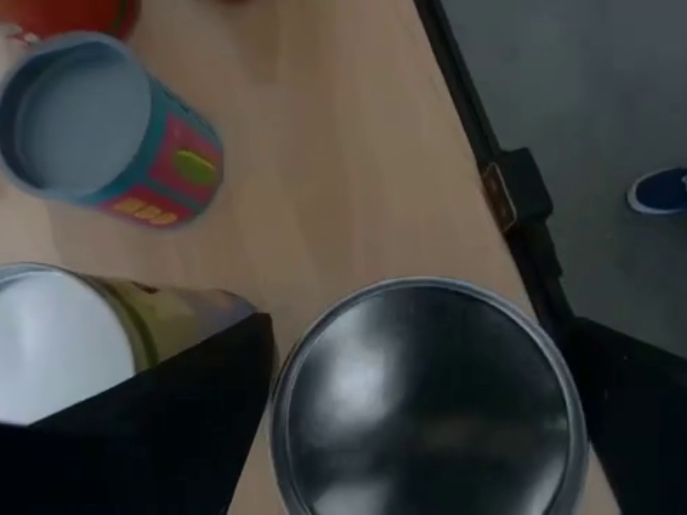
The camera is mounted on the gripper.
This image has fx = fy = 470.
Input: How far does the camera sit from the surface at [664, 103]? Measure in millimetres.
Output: The surface at [664, 103] lies at roughly 1130 millimetres from the camera.
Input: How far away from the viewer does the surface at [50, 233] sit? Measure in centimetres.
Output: From the lens, the surface at [50, 233] is about 42.0 centimetres away.
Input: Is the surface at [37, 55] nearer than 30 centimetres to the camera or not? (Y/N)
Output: Y.
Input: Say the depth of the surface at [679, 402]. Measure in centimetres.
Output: Measured from the camera, the surface at [679, 402] is 6.7 centimetres away.
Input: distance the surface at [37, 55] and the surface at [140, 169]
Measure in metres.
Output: The distance separating the surface at [37, 55] and the surface at [140, 169] is roughly 0.057 metres.
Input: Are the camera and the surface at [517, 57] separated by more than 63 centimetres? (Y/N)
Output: Y.
